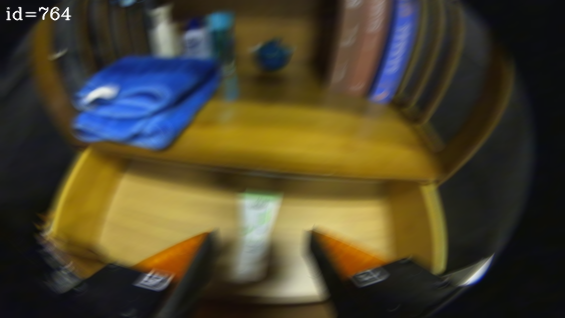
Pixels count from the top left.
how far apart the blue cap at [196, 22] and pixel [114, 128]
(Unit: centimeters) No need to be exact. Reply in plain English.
Best guess: 25 centimeters.
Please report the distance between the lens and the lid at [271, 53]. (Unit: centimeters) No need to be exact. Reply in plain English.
The depth is 28 centimeters.
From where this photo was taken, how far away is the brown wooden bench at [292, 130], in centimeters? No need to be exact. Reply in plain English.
Maybe 22 centimeters.
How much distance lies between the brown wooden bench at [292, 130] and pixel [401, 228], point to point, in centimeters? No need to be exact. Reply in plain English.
About 23 centimeters.
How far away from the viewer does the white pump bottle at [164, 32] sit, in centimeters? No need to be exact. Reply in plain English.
Around 21 centimeters.
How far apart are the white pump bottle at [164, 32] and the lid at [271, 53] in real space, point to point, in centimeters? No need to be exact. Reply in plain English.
approx 21 centimeters
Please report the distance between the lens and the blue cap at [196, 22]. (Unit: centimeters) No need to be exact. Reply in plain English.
Estimated at 22 centimeters.
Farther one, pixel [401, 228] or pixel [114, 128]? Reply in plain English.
It would be pixel [401, 228].
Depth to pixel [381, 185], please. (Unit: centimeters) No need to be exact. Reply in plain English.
I'd estimate 30 centimeters.
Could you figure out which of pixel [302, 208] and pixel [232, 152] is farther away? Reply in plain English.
Probably pixel [302, 208].
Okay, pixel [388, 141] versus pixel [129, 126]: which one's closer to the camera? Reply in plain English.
Pixel [129, 126] sits closer.
